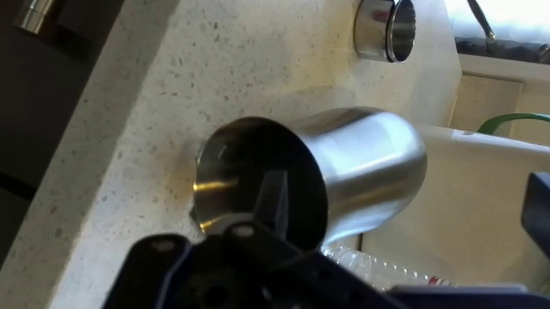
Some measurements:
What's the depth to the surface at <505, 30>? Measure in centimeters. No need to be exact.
80 centimeters.
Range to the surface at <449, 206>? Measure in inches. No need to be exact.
16 inches.
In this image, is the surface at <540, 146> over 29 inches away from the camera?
Nope.
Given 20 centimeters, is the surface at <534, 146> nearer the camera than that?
Nope.
